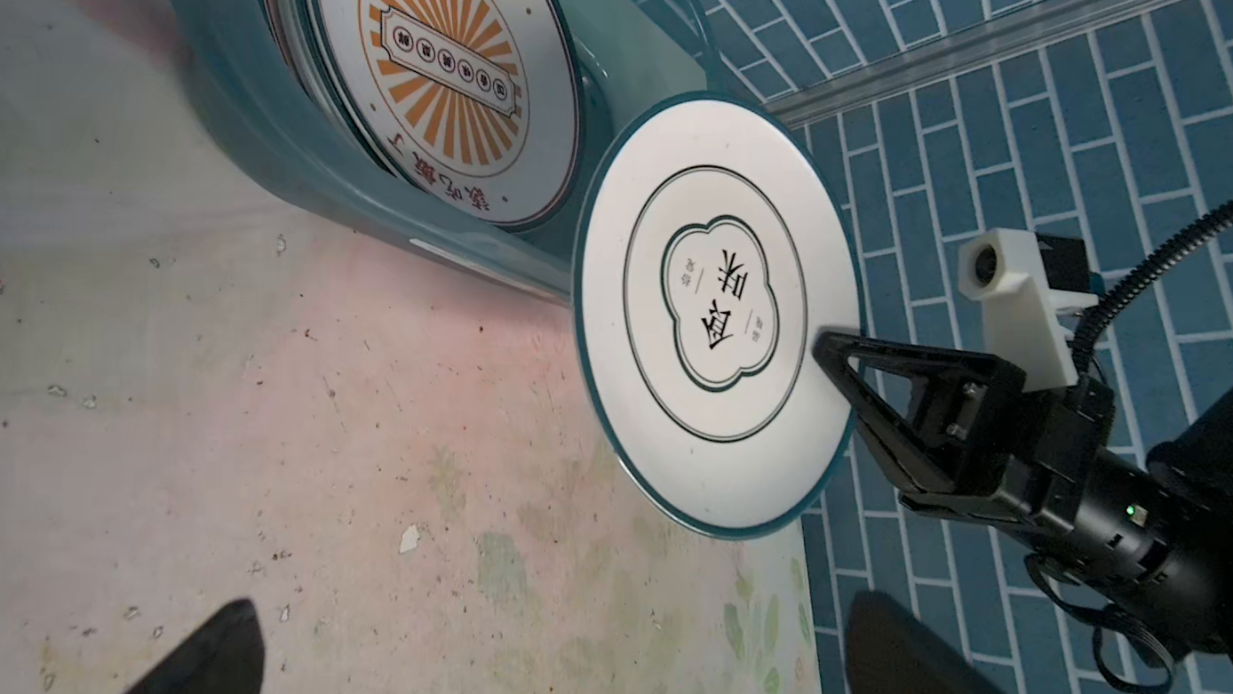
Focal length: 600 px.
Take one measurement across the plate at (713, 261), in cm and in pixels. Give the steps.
Physical span ≈ 17.5 cm
Edges: (701, 531), (730, 100)
Apparent span = √((730 − 701)² + (531 − 100)²) = 432 px
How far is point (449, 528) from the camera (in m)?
0.293
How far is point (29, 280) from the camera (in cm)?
18.5
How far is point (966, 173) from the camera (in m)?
0.680
